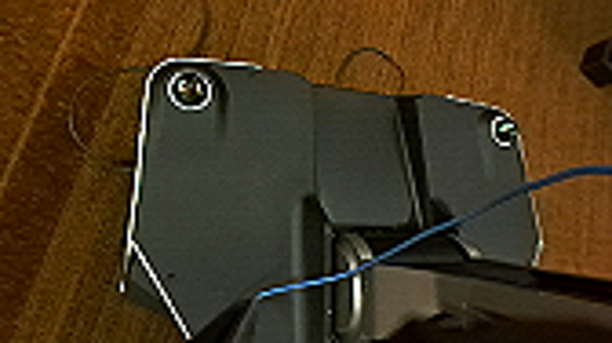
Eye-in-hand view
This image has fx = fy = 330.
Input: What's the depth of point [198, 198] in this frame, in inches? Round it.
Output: 16 in.
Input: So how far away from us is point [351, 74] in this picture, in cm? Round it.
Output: 86 cm.
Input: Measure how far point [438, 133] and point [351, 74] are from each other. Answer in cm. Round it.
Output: 36 cm.
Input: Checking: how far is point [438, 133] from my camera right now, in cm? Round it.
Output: 56 cm.
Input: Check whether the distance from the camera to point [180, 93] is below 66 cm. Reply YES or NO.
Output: YES.
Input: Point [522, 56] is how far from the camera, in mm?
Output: 1066 mm.
